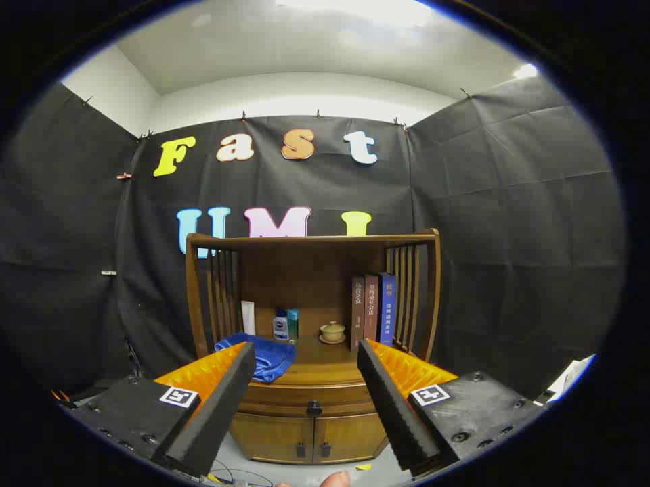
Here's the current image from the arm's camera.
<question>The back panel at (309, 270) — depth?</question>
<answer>0.784 metres</answer>
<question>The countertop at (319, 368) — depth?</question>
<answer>0.512 metres</answer>
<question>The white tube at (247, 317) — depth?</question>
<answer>0.689 metres</answer>
